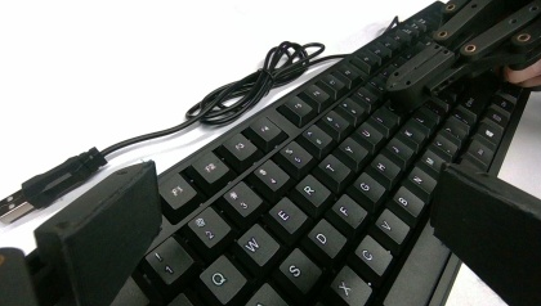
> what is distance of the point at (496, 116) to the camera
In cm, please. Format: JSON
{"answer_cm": 20.3}
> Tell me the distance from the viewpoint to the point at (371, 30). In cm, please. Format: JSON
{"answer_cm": 28.8}
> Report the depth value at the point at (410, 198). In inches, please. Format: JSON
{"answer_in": 5.6}
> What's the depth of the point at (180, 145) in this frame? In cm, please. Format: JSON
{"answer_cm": 16.3}
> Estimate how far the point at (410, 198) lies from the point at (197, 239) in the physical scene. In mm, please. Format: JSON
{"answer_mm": 107}
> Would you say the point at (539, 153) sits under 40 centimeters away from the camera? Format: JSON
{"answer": true}
